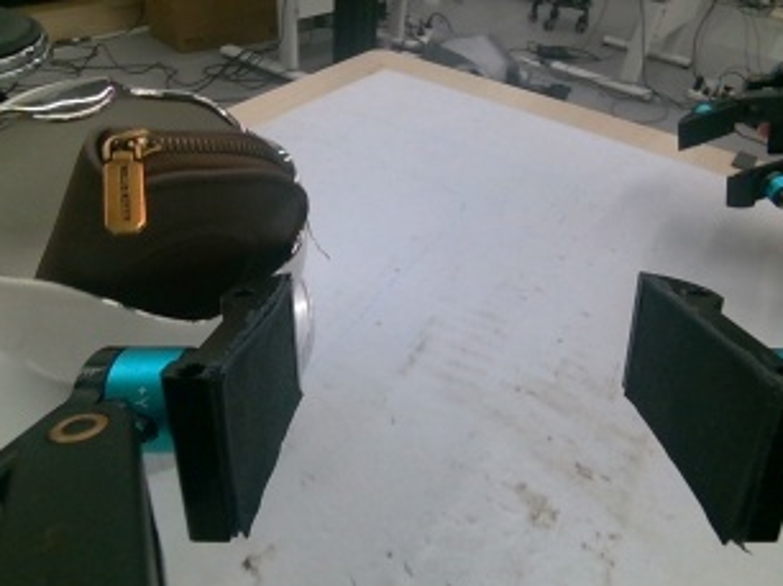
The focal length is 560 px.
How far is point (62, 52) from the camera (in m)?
2.104
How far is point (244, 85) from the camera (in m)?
2.071
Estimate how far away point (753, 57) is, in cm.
293.9
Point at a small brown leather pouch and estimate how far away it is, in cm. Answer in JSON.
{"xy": [182, 216], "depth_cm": 17.8}
